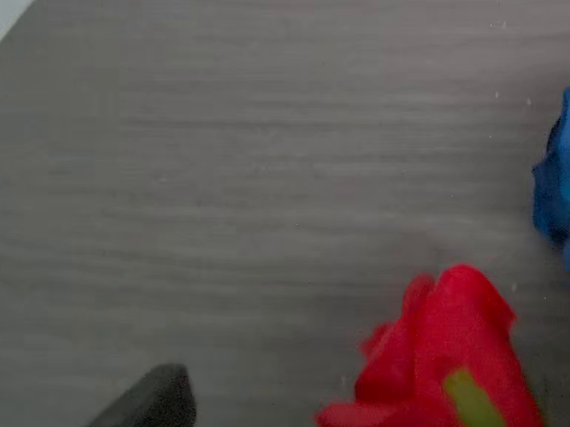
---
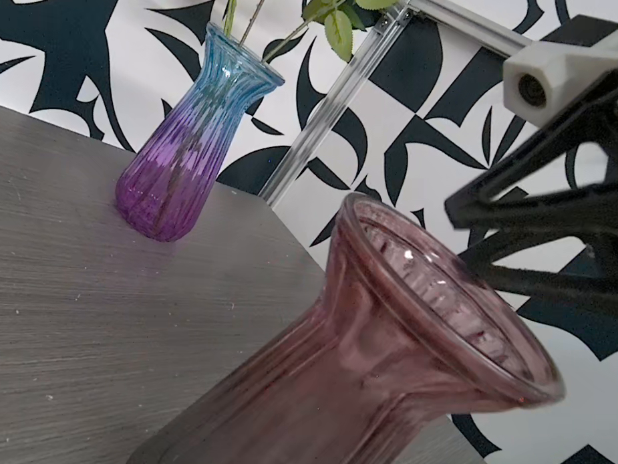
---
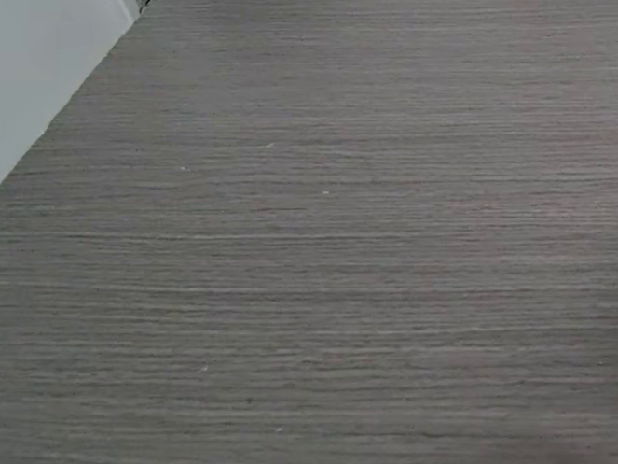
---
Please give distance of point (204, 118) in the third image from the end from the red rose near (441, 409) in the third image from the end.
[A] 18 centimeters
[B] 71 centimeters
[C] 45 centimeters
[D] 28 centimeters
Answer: [A] 18 centimeters
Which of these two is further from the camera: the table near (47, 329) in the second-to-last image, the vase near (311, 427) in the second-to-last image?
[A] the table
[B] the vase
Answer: [A] the table
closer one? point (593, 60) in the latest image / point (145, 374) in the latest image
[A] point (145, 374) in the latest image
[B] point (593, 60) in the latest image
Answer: [A] point (145, 374) in the latest image
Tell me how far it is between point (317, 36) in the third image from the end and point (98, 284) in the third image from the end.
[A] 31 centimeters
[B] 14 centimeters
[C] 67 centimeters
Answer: [B] 14 centimeters
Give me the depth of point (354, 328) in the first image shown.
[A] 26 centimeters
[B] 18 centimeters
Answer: [B] 18 centimeters
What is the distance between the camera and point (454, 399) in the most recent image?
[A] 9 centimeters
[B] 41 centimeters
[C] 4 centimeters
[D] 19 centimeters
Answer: [D] 19 centimeters
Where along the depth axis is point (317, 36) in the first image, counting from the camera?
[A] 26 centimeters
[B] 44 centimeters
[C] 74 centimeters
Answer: [A] 26 centimeters
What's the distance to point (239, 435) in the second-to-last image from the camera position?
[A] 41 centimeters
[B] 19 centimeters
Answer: [B] 19 centimeters
